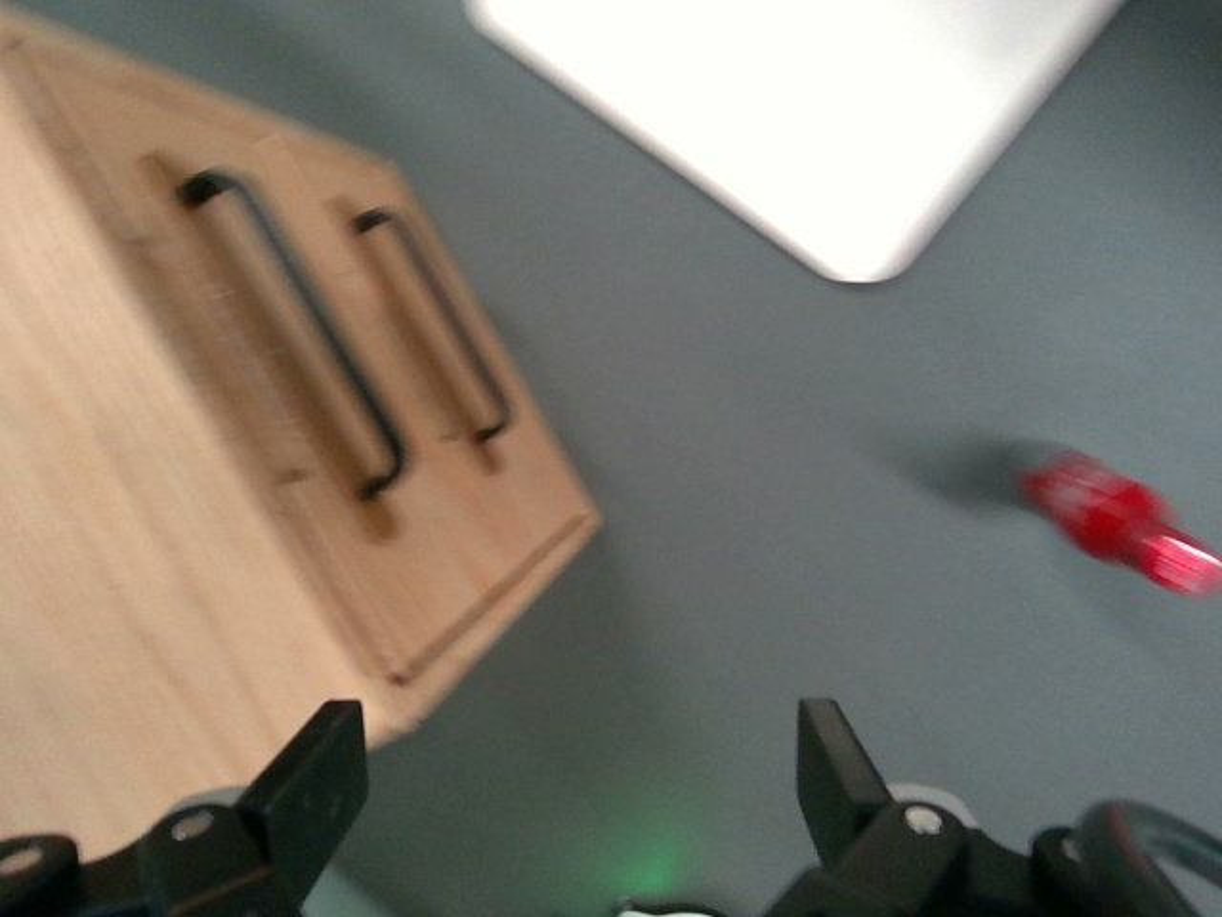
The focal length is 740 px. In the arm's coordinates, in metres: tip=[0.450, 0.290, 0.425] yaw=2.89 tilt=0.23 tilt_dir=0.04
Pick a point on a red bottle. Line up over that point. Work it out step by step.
Red bottle: at (1110, 514)
Going straight down, the gripper lands at: (732, 420)
Offset right in the picture ~ 0.232 m
Offset up in the picture ~ -0.039 m
Picture right, in the arm's axes = (cos(yaw), sin(yaw)) = (cos(2.89), sin(2.89)) = (-0.969, 0.249)
Picture up, in the arm's axes = (-sin(yaw), cos(yaw)) = (-0.249, -0.969)
Move = offset right * picture right + offset up * picture up = 0.232 * (-0.969, 0.249) + (-0.039) * (-0.249, -0.969) = (-0.215, 0.096) m
Target = tip + move = (0.450, 0.290) + (-0.215, 0.096) = (0.235, 0.386) m
Distance to move = sqrt((-0.215)**2 + 0.096**2) = 0.235 m
Lined up to begin with (within 0.02 m)? 0.235 >= 0.02, so no
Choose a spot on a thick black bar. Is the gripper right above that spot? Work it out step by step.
Thick black bar: at (210, 182)
Going straight down, the gripper lands at: (732, 420)
Offset right in the picture ~ -0.216 m
Offset up in the picture ~ 0.145 m
Picture right, in the arm's axes = (cos(yaw), sin(yaw)) = (cos(2.89), sin(2.89)) = (-0.969, 0.249)
Picture up, in the arm's axes = (-sin(yaw), cos(yaw)) = (-0.249, -0.969)
Move = offset right * picture right + offset up * picture up = -0.216 * (-0.969, 0.249) + 0.145 * (-0.249, -0.969) = (0.173, -0.194) m
Target = tip + move = (0.450, 0.290) + (0.173, -0.194) = (0.623, 0.096) m
Distance to move = sqrt(0.173**2 + (-0.194)**2) = 0.260 m
Lined up (within 0.02 m)? 0.260 >= 0.02, so no
